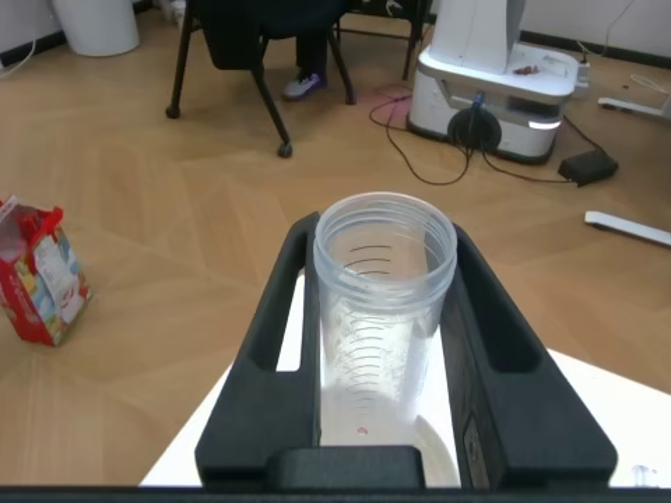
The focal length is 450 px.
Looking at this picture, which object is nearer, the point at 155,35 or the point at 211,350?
the point at 211,350

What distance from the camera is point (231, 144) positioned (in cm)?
174.4

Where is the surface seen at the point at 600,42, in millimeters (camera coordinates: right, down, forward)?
(1551, -1224, 2609)

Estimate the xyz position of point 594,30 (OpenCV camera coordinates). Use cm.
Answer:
(150.3, -128.4, 258.0)

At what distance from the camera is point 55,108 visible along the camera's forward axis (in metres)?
1.902

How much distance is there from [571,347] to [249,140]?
131.9cm

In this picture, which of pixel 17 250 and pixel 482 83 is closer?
pixel 17 250

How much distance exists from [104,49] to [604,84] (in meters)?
2.559

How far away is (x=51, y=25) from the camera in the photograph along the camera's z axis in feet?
7.528

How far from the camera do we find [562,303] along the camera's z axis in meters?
1.246

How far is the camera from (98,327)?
3.713 feet

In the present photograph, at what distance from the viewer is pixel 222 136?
5.849 ft

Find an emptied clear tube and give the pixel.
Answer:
(379, 315)

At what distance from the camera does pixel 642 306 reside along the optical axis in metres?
1.251

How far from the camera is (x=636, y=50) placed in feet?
8.393

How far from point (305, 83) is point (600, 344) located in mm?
1543

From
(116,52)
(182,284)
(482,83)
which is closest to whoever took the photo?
(182,284)

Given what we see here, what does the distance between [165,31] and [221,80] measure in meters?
0.730
